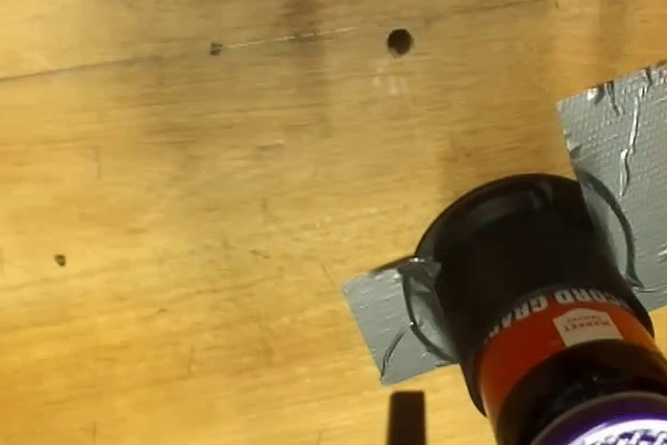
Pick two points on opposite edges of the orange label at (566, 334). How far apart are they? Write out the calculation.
Actual size ≈ 6.2 cm
Opposite edges: (478, 372), (627, 308)
Apparent size = sqrt((627 - 478)^2 + (372 - 308)^2) = 162 px
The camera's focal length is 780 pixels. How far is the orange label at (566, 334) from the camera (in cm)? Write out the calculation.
Depth = focal length * actual size / apparent size = 780 * 6.2 / 162 = 29.9 cm
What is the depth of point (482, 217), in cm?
34.1
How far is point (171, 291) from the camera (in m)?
0.351
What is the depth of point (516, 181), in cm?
34.3
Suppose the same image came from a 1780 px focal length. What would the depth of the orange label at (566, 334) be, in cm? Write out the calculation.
Depth = focal length * actual size / apparent size = 1780 * 6.2 / 162 = 68.1 cm
